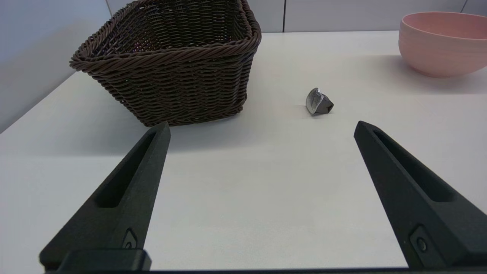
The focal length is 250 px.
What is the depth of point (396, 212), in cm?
8.8
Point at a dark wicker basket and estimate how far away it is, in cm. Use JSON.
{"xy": [171, 64], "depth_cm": 23.7}
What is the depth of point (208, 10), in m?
0.47
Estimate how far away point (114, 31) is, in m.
0.33
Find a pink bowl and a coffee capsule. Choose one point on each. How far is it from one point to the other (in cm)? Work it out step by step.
Pink bowl: pixel (443, 42), depth ~ 33.7 cm
Coffee capsule: pixel (319, 102), depth ~ 31.2 cm
Offset across the image ~ 20.1 cm
Depth offset = 33.7 - 31.2 = 2.5 cm
Distance = sqrt(offset across the image**2 + depth offset**2) = sqrt(20.1**2 + 2.5**2) = 20.3 cm
